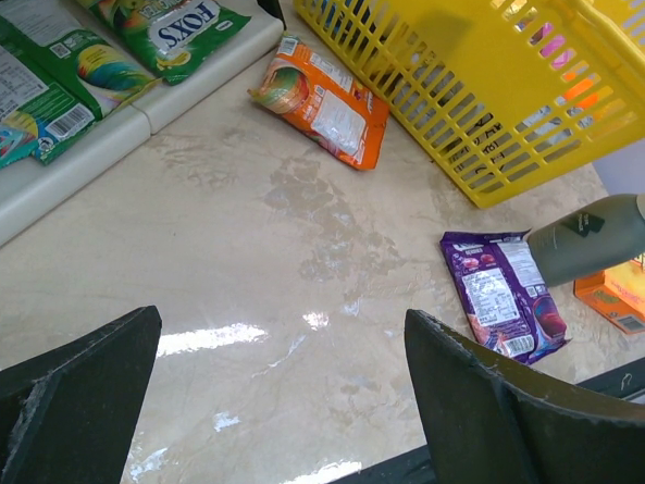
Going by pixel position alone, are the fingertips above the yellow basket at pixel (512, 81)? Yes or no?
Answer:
No
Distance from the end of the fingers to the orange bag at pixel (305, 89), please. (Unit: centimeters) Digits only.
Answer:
37.1
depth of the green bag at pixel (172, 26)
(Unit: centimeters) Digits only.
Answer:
41.8
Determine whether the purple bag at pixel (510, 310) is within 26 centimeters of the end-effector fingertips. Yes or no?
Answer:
No
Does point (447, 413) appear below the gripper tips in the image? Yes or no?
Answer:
Yes
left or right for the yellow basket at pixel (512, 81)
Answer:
right
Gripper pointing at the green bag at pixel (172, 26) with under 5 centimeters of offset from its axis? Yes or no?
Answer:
No
